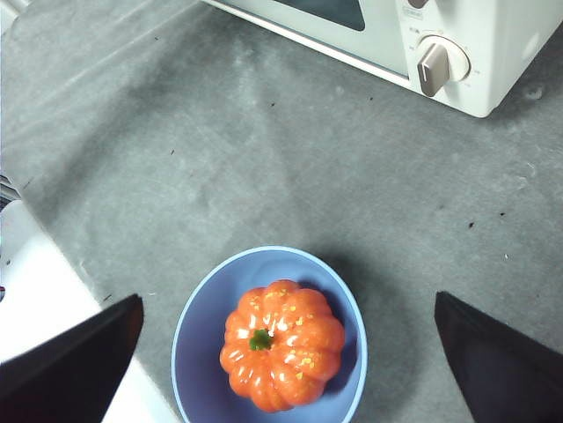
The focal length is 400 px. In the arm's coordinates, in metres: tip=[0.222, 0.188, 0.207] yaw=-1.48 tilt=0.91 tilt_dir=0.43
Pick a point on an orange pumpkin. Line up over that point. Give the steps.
Orange pumpkin: at (284, 335)
Going straight down, the gripper lands at: (393, 365)
Gap right in the image ≈ -0.054 m
Gap up in the image ≈ 0.013 m
Image right, in the arm's axes = (cos(yaw), sin(yaw)) = (cos(-1.48), sin(-1.48)) = (0.091, -0.996)
Image up, in the arm's axes = (-sin(yaw), cos(yaw)) = (0.996, 0.091)
Move = gap right * image right + gap up * image up = -0.054 * (0.091, -0.996) + 0.013 * (0.996, 0.091) = (0.008, 0.055) m
Goal = tip + move = (0.222, 0.188) + (0.008, 0.055) = (0.230, 0.243) m
Length of the move = sqrt(0.008^2 + 0.055^2) = 0.056 m
Lined up to begin with (within 0.02 m)? 0.056 >= 0.02, so no
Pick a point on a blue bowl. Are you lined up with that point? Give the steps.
Blue bowl: at (206, 398)
Going straight down, the gripper lands at: (393, 365)
Gap right in the image ≈ -0.122 m
Gap up in the image ≈ -0.021 m
Image right, in the arm's axes = (cos(yaw), sin(yaw)) = (cos(-1.48), sin(-1.48)) = (0.091, -0.996)
Image up, in the arm's axes = (-sin(yaw), cos(yaw)) = (0.996, 0.091)
Move = gap right * image right + gap up * image up = -0.122 * (0.091, -0.996) + (-0.021) * (0.996, 0.091) = (-0.032, 0.120) m
Goal = tip + move = (0.222, 0.188) + (-0.032, 0.120) = (0.190, 0.308) m
Length of the move = sqrt((-0.032)^2 + 0.120^2) = 0.124 m
Lined up (within 0.02 m)? 0.124 >= 0.02, so no
